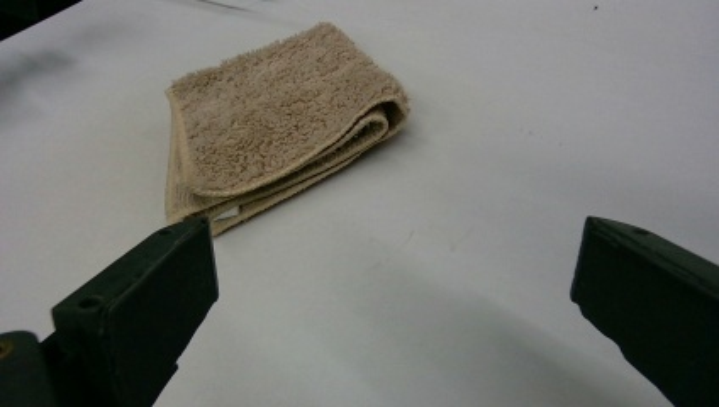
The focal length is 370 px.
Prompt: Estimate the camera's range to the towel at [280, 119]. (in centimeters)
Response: 20

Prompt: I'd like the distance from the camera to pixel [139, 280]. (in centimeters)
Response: 6

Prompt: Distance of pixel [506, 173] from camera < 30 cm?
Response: yep

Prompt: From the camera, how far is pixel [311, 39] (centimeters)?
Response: 25

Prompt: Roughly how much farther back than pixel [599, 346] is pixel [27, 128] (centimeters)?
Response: 19

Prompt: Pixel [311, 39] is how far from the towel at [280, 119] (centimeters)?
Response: 8

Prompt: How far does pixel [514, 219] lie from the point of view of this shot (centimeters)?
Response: 15

